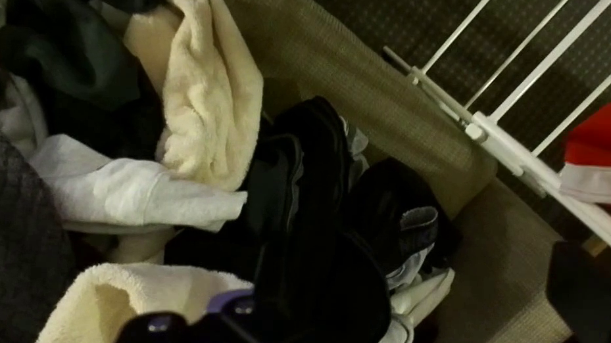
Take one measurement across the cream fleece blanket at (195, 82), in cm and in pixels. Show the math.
True size: about 12.3 cm
Endpoints: (160, 92), (256, 65)
Size in the image = sqrt((256 - 160)^2 + (92 - 65)^2) = 100 px
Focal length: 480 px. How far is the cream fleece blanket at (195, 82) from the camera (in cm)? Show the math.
Depth = focal length * true size / size in the image = 480 * 12.3 / 100 = 59.0 cm
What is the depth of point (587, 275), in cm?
13.6
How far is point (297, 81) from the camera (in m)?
0.716
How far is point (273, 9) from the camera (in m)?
0.684
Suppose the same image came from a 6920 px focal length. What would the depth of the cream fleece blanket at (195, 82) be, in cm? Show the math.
Depth = focal length * true size / size in the image = 6920 * 12.3 / 100 = 851.2 cm
